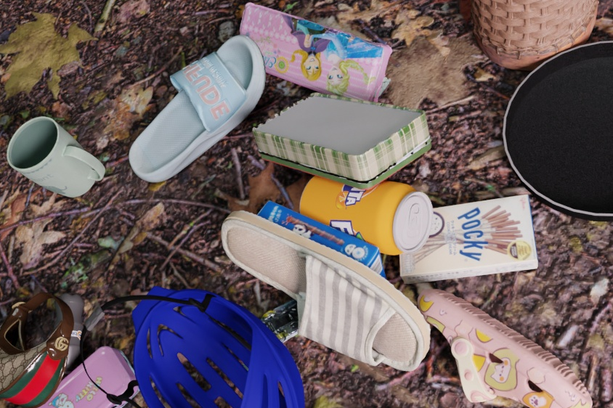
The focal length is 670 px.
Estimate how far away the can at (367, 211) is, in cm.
75.4
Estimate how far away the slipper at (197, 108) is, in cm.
90.7
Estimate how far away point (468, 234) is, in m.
0.738
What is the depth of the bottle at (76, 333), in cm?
85.7
